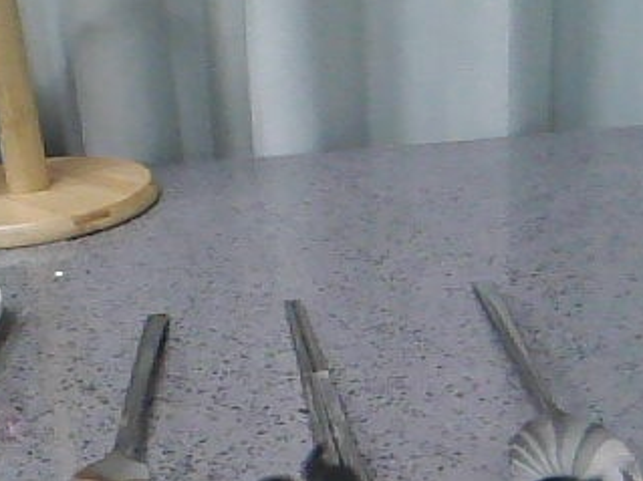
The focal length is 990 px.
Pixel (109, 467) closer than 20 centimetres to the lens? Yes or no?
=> No
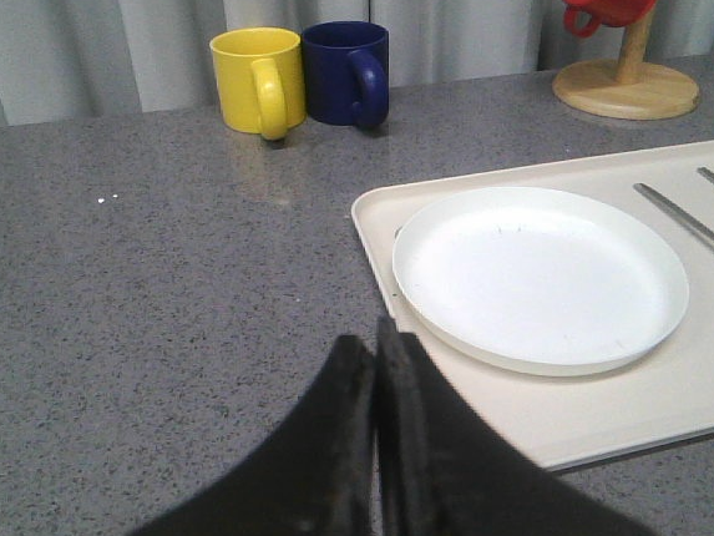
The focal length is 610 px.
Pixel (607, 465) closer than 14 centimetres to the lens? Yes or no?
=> No
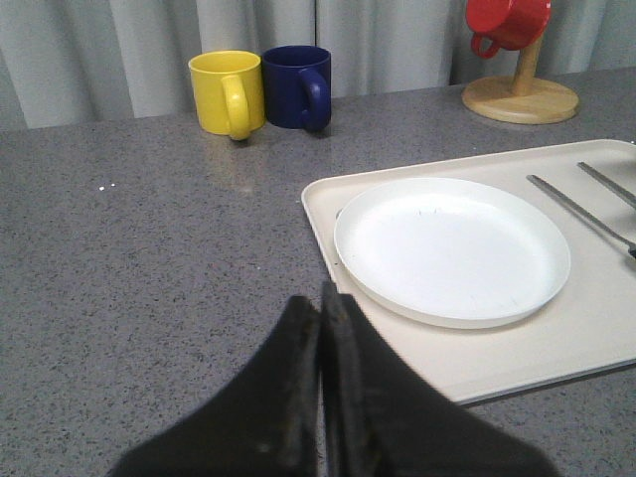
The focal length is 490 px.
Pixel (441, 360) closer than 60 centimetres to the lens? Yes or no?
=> Yes
